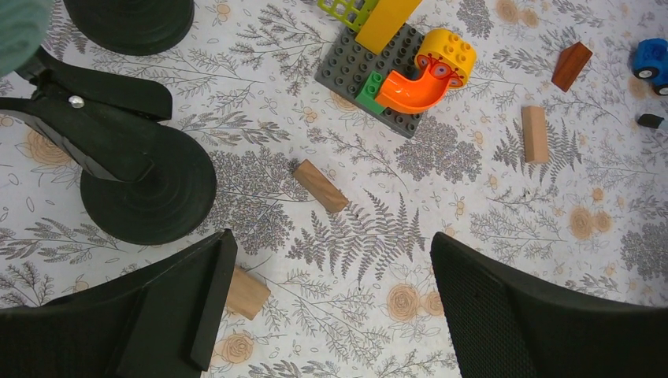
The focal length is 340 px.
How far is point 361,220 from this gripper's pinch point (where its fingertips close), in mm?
219

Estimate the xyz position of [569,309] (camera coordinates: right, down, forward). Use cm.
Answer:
(4.3, 2.2, 6.2)

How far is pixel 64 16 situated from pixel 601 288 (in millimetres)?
691

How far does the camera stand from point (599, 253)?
46.2 centimetres

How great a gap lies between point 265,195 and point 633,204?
21.07 inches

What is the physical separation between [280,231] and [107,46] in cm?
23.6

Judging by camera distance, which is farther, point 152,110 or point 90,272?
point 90,272

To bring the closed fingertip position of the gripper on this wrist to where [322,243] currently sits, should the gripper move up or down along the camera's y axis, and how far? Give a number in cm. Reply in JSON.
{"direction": "down", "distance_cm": 3.4}

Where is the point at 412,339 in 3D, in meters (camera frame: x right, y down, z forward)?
(0.083, 0.158, 0.363)

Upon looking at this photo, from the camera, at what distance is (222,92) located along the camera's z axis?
1.118ft

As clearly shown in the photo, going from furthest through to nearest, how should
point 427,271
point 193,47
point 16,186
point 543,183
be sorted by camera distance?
point 543,183 > point 427,271 > point 193,47 > point 16,186

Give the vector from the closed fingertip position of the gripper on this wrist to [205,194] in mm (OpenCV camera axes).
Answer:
(-118, -17, 161)

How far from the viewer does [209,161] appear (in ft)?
1.057

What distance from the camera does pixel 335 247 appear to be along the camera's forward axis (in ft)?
1.157

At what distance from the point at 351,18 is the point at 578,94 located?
1.183 feet

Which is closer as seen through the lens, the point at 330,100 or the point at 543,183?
the point at 330,100

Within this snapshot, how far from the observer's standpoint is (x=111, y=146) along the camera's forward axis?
117mm

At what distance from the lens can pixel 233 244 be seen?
149mm

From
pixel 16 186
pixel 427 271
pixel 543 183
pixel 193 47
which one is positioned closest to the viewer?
pixel 16 186

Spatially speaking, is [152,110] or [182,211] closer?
[152,110]

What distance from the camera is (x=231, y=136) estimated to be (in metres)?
0.337

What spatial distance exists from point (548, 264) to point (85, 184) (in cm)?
51.8

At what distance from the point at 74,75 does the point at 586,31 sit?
662mm

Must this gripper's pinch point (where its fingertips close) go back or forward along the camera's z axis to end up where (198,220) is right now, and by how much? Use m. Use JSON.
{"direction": "forward", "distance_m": 0.159}

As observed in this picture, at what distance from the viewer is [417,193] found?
390 millimetres

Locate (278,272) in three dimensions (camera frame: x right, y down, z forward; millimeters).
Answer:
(-56, 78, 332)

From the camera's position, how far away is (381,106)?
14.32 inches
